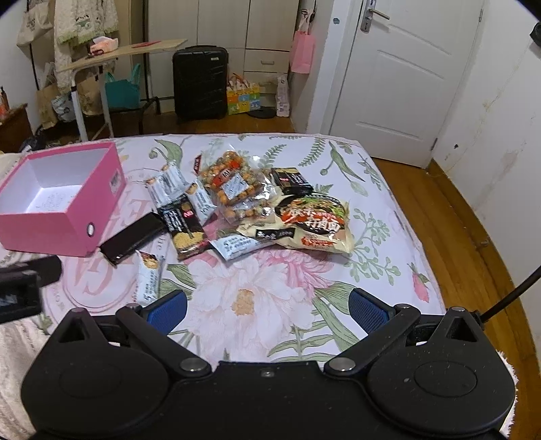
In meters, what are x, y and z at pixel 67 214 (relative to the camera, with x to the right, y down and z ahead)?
(-0.290, -0.033, 0.283)

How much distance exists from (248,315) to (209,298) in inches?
2.29

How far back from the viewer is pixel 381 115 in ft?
4.27

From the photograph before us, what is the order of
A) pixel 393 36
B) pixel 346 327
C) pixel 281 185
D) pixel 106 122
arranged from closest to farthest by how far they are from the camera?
1. pixel 346 327
2. pixel 281 185
3. pixel 393 36
4. pixel 106 122

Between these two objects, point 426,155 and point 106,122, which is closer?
point 106,122

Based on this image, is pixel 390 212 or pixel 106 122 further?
pixel 106 122

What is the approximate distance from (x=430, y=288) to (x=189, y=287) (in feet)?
1.29

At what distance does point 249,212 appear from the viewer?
393 millimetres

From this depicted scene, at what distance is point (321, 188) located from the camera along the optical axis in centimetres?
49.4

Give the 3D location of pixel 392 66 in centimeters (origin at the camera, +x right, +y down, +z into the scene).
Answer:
(70.6, -96.0, 105.4)

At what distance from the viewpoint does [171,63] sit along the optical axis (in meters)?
1.37

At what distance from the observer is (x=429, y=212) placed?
4.092 ft

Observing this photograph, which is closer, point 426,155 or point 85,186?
point 85,186

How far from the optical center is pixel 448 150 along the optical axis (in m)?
1.32

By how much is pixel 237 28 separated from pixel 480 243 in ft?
6.83

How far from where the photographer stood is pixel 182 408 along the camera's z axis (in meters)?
0.04

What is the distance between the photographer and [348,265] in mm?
367

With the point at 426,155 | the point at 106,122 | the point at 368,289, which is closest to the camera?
the point at 368,289

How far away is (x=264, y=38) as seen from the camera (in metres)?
1.40

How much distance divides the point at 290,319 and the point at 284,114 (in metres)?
1.80

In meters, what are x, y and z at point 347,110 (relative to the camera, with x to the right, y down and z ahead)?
(0.472, -0.737, 1.295)

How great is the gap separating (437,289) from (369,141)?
1317mm

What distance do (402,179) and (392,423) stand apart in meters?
1.67
